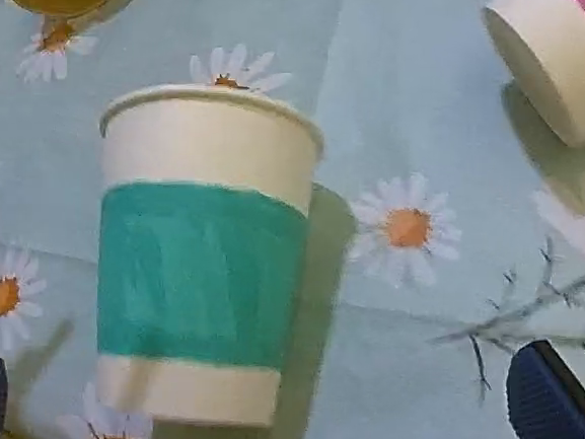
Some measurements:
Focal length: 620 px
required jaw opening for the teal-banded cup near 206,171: 6 cm
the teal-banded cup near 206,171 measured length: 9 cm
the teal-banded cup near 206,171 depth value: 17 cm
